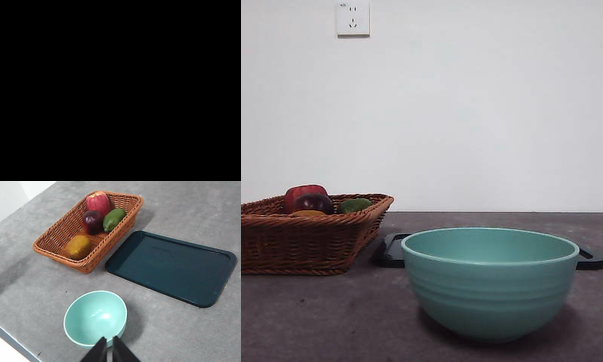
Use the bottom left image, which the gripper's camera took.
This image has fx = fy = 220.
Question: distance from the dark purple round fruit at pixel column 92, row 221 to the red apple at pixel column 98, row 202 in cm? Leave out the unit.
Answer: 6.9

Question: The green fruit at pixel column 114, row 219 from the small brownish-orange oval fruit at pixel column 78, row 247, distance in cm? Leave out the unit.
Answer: 12.7

